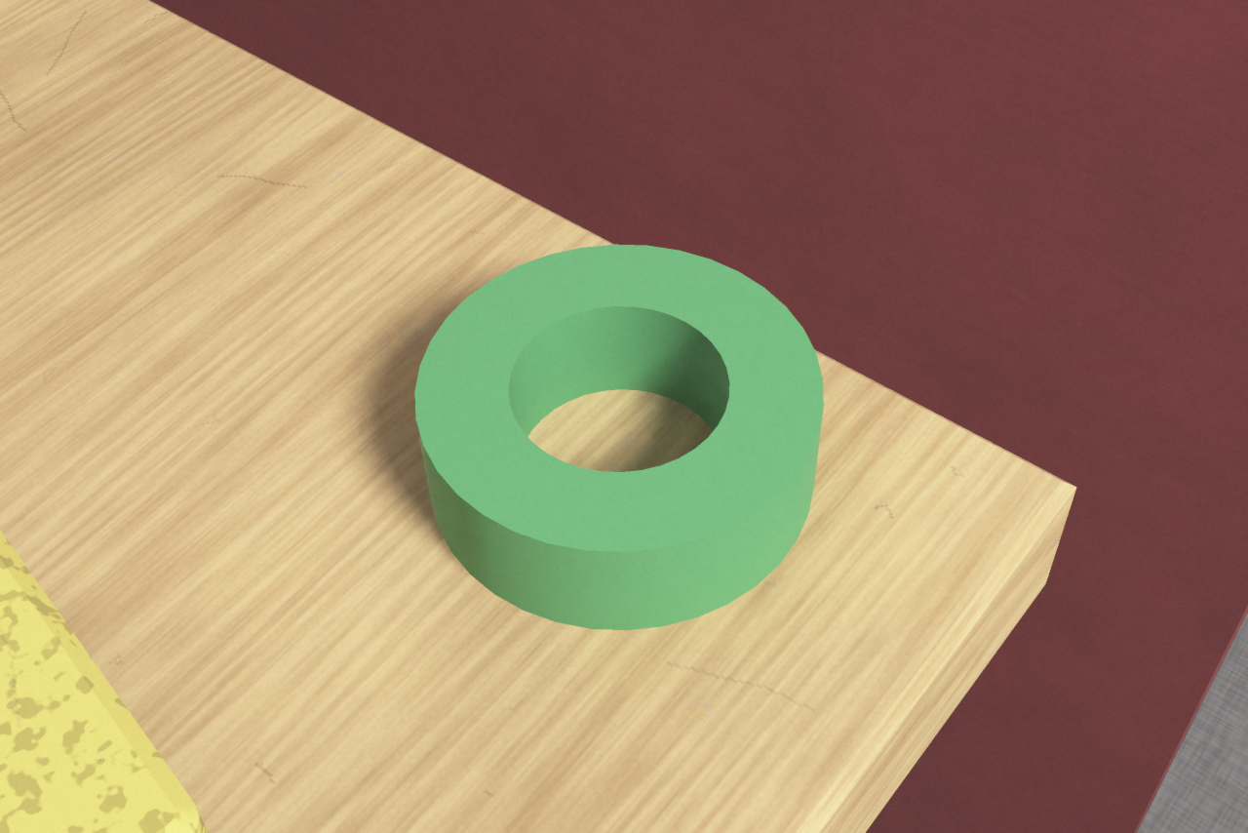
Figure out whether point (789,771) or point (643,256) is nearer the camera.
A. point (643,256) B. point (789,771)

B

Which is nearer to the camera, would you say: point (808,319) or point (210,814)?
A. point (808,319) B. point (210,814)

B

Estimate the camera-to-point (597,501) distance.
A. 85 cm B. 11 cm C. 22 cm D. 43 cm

C

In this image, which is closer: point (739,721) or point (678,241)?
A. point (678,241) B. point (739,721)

B

